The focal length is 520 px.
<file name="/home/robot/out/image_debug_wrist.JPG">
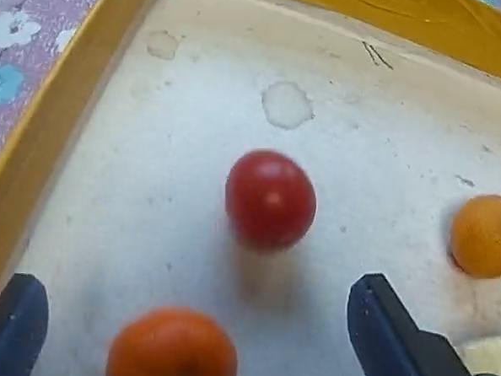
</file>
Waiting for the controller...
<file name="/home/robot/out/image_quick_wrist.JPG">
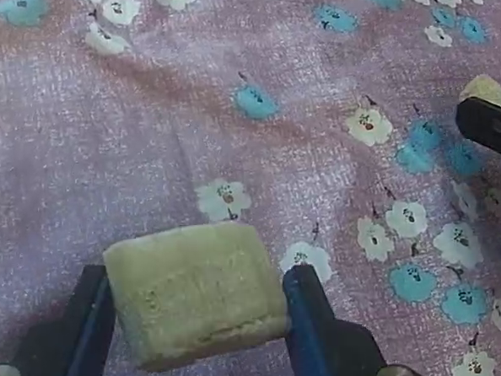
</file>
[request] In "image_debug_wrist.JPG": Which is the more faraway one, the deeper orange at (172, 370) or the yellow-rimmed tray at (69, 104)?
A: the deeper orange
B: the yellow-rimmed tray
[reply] B: the yellow-rimmed tray
